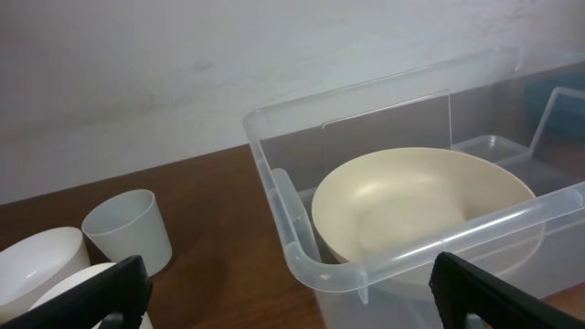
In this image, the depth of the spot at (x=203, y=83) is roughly 549 mm.
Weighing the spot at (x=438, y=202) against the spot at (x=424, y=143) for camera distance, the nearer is the spot at (x=438, y=202).
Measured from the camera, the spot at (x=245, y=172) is 515 mm away.
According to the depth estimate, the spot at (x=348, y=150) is 406 mm from the camera.
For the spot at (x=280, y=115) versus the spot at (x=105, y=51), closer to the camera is the spot at (x=280, y=115).
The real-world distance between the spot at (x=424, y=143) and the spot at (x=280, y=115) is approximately 219 mm.
